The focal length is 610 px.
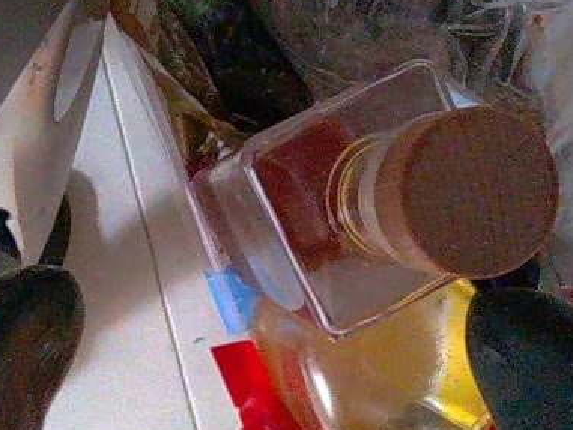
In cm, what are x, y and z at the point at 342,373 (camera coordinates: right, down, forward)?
(1.7, 4.8, 18.5)

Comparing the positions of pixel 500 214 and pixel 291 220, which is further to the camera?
pixel 291 220

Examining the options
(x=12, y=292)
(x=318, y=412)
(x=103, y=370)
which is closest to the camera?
(x=12, y=292)

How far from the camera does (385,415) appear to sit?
0.180 m

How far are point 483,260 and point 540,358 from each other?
0.023m

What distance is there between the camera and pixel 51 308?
3.26 inches

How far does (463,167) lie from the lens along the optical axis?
102 mm

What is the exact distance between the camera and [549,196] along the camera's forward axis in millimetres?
107

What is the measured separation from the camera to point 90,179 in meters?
0.579

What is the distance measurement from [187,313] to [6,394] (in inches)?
21.45

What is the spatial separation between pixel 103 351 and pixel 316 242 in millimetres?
503

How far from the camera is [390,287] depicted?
146 mm

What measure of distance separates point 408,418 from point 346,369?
0.022 metres

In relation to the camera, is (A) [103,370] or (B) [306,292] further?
(A) [103,370]

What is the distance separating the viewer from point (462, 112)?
4.01 inches

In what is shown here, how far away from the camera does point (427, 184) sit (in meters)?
0.101

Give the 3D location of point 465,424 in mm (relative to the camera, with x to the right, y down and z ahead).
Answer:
(47, 56, 164)
